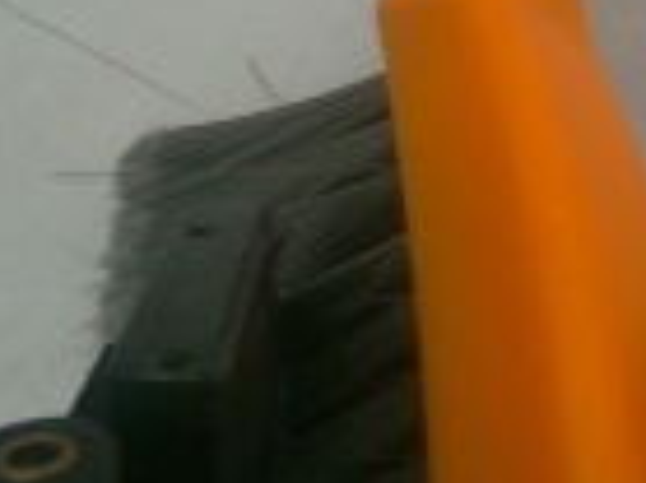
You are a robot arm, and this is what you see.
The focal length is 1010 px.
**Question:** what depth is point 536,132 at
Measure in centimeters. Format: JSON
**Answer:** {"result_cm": 8.9}

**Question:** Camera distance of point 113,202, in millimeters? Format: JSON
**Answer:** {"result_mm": 160}

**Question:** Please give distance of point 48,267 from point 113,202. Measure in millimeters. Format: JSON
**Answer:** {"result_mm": 14}

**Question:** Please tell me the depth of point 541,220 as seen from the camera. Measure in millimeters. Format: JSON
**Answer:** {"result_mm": 84}

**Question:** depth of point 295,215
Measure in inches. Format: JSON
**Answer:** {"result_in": 5.4}

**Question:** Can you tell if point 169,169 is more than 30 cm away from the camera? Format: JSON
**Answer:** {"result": false}

